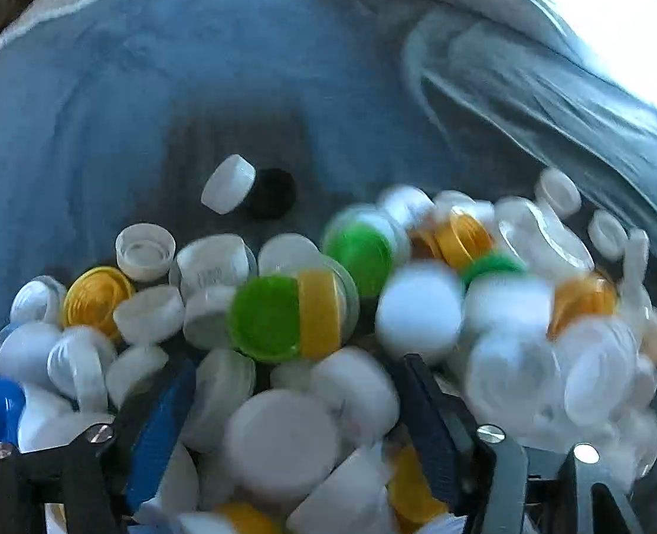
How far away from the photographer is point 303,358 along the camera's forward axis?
10.8 cm

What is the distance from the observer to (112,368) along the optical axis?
0.103 m

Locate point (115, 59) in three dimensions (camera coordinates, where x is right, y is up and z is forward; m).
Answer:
(-0.204, 0.207, 0.267)

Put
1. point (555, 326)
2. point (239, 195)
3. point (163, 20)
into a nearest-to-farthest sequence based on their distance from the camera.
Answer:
point (555, 326) < point (239, 195) < point (163, 20)

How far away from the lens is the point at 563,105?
258 mm

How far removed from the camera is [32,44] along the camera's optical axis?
330mm

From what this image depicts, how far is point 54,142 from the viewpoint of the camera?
205 millimetres

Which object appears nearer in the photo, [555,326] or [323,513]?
[323,513]

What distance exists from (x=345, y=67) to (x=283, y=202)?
14.9cm

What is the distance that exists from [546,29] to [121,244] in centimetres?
54.4

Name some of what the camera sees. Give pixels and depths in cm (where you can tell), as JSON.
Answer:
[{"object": "large white cap", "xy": [282, 443], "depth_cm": 8.5}, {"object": "tabletop", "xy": [231, 147]}]

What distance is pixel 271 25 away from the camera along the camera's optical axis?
29.6 centimetres

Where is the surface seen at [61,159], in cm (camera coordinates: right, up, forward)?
(-18.6, 7.8, 19.6)

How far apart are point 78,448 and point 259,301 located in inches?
2.68

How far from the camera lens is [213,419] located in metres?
0.096

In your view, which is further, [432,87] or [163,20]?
[163,20]

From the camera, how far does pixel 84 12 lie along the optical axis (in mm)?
374

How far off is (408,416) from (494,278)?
52 millimetres
